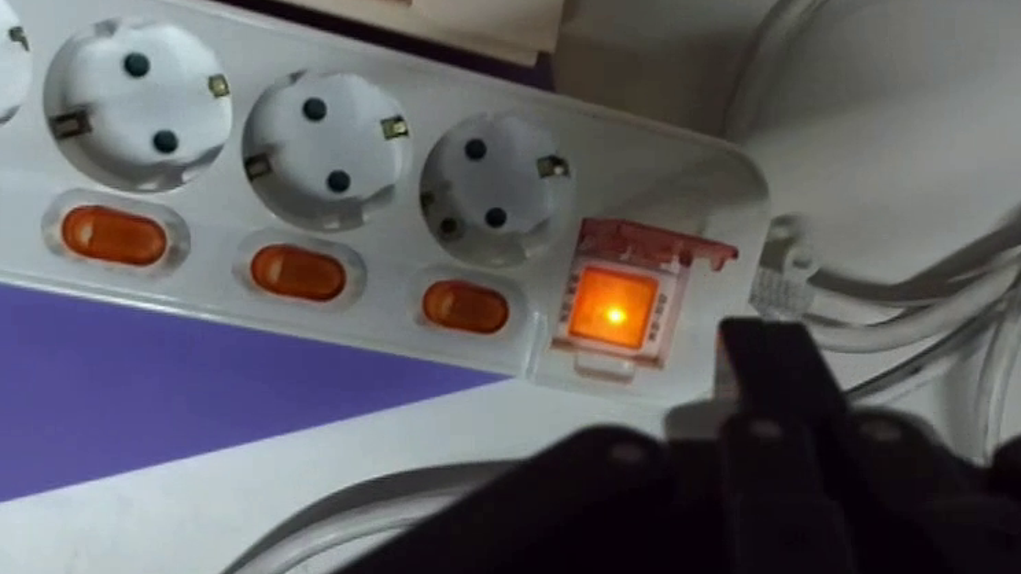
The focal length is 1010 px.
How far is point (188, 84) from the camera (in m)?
0.244
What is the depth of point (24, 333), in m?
0.267
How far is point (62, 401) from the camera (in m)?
0.273
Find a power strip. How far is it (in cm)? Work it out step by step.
Position in the image: (6, 117)
Edges: (163, 311), (245, 12)
Span in pixels = sqrt((245 - 163)**2 + (311 - 12)**2) = 310 px
Actual span ~ 7.3 cm
Depth = focal length * actual span / span in pixels = 1010 * 7.3 / 310 = 23.8 cm
